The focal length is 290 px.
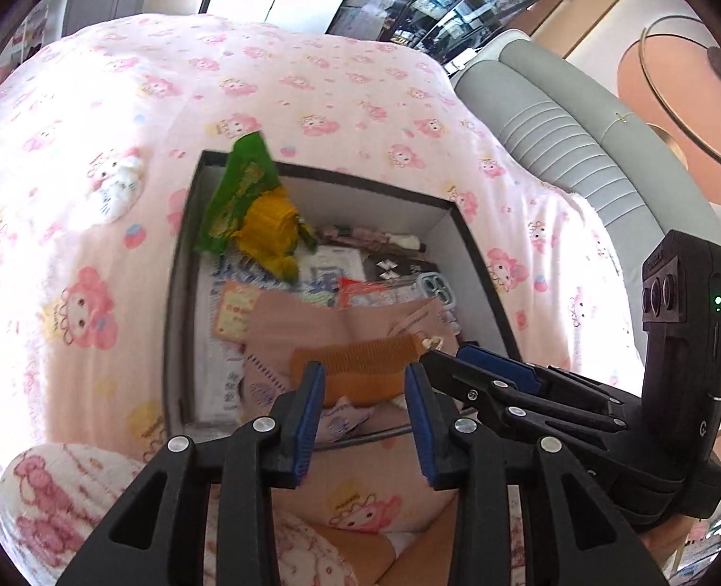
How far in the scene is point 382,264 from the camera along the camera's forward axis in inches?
14.14

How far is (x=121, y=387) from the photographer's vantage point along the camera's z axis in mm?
194

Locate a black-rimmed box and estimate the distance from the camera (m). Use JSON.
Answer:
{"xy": [173, 296], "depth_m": 0.199}

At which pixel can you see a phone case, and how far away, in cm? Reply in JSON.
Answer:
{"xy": [435, 290], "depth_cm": 36.0}

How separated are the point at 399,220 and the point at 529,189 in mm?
500

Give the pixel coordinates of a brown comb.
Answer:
(363,390)

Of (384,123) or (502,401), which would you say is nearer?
(502,401)

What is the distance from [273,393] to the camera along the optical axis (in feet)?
0.759

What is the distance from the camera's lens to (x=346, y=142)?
20.98 inches

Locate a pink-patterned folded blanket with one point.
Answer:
(56,498)

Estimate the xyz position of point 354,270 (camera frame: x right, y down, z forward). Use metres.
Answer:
(-0.007, -0.027, 0.343)

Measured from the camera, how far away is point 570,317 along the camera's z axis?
1.479ft

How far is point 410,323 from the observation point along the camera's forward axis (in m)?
0.306

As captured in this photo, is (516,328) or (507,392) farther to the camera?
(516,328)

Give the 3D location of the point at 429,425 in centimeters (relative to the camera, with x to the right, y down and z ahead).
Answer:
(2.0, 3.9, 7.8)

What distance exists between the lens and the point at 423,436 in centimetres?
7.7

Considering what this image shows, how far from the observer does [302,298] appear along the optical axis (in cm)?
29.7

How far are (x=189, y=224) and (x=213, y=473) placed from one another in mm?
238

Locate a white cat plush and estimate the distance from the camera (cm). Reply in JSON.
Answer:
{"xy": [117, 187], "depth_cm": 26.6}

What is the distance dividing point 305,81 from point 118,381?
769mm

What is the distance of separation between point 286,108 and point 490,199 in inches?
19.02

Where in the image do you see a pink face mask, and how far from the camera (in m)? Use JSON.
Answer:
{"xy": [326, 324], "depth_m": 0.286}

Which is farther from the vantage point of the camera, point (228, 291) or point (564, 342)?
point (564, 342)
